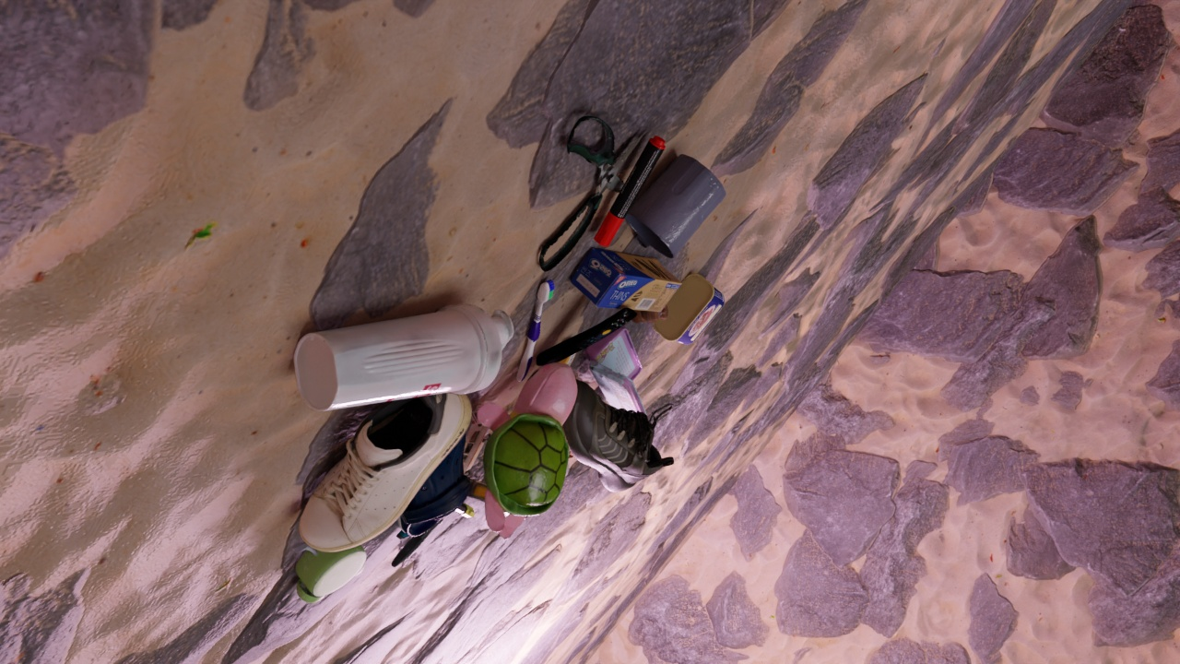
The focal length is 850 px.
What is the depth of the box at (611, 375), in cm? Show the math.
Edge pixels: (609, 334), (641, 412)
Physical span across the view ≈ 13.4 cm
Apparent span = √((641 - 609)² + (412 - 334)²) = 84 px
Depth = focal length × physical span / apparent span = 850 × 13.4 / 84 = 135.6 cm
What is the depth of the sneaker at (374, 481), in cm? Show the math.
Edge pixels: (449, 392), (320, 551)
Physical span across the view ≈ 22.3 cm
Apparent span = √((449 - 320)² + (551 - 392)²) = 205 px
Depth = focal length × physical span / apparent span = 850 × 22.3 / 205 = 92.5 cm
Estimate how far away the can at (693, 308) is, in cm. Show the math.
Edge pixels: (710, 282), (664, 338)
Physical span across the view ≈ 12.1 cm
Apparent span = √((710 - 664)² + (338 - 282)²) = 72 px
Depth = focal length × physical span / apparent span = 850 × 12.1 / 72 = 142.8 cm
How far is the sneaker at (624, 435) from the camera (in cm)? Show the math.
Edge pixels: (570, 412), (671, 464)
Physical span across the view ≈ 16.9 cm
Apparent span = √((671 - 570)² + (464 - 412)²) = 114 px
Depth = focal length × physical span / apparent span = 850 × 16.9 / 114 = 126.0 cm
